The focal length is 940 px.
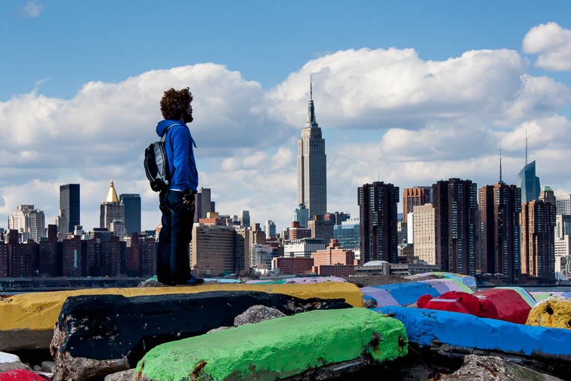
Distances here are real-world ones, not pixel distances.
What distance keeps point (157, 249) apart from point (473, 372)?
5.21 m

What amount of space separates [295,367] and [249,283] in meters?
5.14

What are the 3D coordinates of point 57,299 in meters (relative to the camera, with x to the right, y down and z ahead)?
(-2.14, 1.02, 8.76)

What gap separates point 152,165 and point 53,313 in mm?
2265

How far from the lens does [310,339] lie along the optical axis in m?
6.03

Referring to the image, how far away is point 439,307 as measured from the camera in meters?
8.96

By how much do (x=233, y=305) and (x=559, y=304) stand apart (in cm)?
309

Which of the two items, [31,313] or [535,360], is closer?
[535,360]

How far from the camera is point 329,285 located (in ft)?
32.9

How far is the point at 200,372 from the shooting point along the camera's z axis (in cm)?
560

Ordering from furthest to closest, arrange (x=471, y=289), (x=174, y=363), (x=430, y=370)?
1. (x=471, y=289)
2. (x=430, y=370)
3. (x=174, y=363)

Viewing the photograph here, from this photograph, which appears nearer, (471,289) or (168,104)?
(168,104)

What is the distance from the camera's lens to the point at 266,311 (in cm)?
782

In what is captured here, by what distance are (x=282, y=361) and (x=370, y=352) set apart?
0.74m

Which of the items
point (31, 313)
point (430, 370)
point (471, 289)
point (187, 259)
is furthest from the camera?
point (471, 289)

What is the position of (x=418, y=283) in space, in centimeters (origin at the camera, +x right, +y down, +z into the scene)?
(192, 134, 1349)

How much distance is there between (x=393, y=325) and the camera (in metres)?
6.55

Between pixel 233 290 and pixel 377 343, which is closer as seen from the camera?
pixel 377 343

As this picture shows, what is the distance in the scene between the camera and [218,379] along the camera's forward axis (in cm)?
561

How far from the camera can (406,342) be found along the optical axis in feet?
21.6

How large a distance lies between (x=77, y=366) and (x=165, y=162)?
3.40m

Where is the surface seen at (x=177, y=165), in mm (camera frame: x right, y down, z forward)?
(-1151, -262, 10023)

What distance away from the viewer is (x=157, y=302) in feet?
25.6
